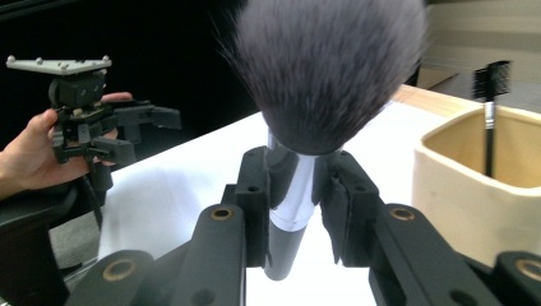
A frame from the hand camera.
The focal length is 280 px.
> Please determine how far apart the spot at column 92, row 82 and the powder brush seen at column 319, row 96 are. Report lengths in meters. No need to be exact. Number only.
0.33
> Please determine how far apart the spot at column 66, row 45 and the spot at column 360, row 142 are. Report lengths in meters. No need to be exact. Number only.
0.87
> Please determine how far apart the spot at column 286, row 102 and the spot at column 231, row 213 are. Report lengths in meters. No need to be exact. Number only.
0.03
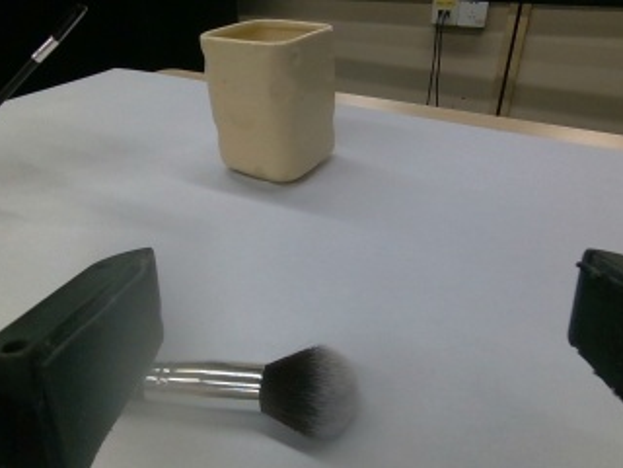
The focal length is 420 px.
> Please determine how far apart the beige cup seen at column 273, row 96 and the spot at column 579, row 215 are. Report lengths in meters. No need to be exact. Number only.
0.23
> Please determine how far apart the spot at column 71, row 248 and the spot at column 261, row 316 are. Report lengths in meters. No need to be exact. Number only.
0.15
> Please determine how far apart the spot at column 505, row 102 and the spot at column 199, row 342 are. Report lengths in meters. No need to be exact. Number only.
1.48
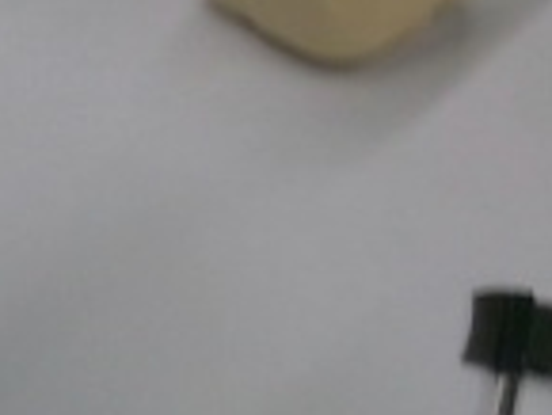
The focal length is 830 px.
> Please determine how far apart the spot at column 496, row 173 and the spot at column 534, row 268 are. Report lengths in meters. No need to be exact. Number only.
0.04
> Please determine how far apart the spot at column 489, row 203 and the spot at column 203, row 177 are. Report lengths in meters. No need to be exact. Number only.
0.09
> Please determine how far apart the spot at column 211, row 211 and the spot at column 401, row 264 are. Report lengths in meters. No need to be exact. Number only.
0.06
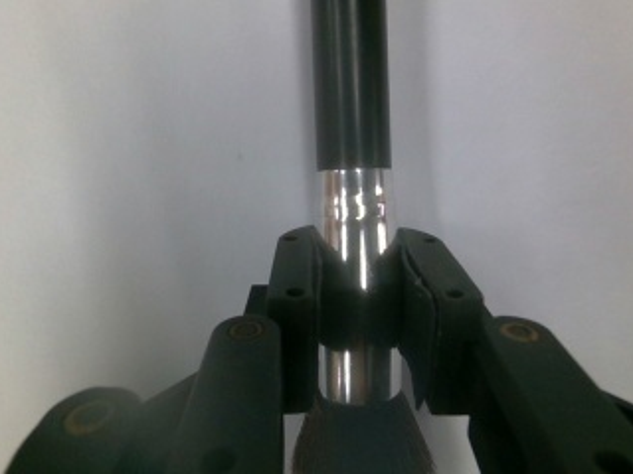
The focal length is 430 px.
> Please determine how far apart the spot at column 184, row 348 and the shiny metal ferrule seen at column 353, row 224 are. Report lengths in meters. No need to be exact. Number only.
0.07
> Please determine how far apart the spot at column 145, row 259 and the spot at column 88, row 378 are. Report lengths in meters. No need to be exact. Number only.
0.04
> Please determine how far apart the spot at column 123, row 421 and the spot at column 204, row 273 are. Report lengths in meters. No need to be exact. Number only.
0.07
